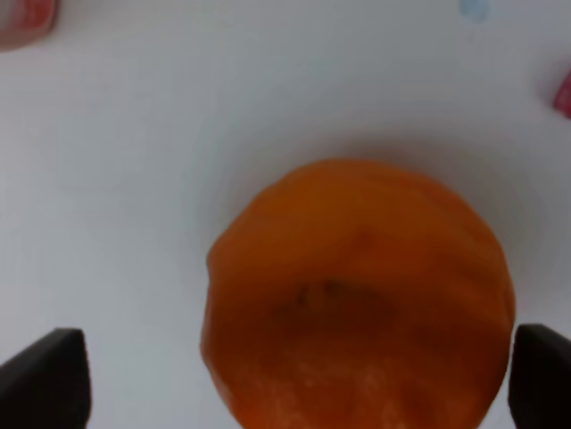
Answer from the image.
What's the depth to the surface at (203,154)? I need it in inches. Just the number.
6.2
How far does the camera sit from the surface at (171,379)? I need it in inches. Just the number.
7.1
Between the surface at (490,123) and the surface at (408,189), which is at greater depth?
surface at (490,123)
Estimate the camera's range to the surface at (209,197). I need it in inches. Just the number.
6.3
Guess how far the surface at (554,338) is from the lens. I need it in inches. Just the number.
4.2
